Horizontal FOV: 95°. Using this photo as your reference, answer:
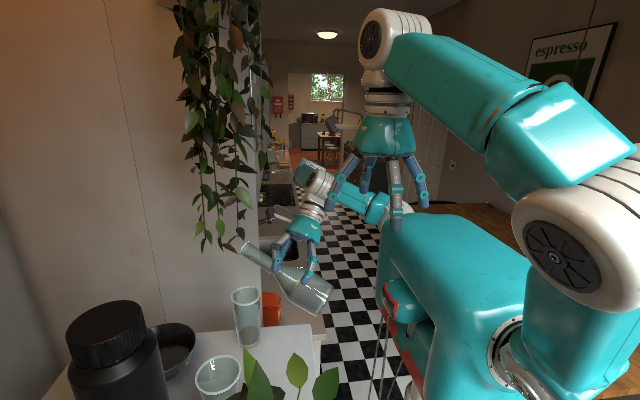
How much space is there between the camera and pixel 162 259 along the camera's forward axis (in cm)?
88.6

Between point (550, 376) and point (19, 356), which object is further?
point (19, 356)

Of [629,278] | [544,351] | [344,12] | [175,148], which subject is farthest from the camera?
[344,12]

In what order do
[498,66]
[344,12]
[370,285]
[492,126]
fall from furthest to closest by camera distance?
[344,12]
[370,285]
[498,66]
[492,126]

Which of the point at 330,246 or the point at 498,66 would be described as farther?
the point at 330,246

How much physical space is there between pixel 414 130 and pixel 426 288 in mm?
3337

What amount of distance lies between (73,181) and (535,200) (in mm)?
986

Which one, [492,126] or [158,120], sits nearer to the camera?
[492,126]

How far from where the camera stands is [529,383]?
383 mm

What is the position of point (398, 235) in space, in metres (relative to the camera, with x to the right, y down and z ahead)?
(0.191, 0.086, 0.712)

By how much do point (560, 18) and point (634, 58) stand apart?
53.5 centimetres

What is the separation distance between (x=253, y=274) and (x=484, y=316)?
0.681 metres

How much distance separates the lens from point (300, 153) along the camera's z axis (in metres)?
8.873

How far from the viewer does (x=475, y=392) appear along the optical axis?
0.504 metres

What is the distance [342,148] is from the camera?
217.88 inches

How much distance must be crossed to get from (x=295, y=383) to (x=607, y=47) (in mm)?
2075

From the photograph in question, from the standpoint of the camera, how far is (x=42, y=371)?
0.894 m

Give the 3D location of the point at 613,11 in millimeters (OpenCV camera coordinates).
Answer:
(1449, -931, 1444)

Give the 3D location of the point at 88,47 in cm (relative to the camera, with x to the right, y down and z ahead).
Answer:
(-53.8, -35.4, 67.9)

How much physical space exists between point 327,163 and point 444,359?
729.8cm

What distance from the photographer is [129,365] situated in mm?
407

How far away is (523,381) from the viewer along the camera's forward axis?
0.389 m

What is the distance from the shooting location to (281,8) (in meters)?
3.007
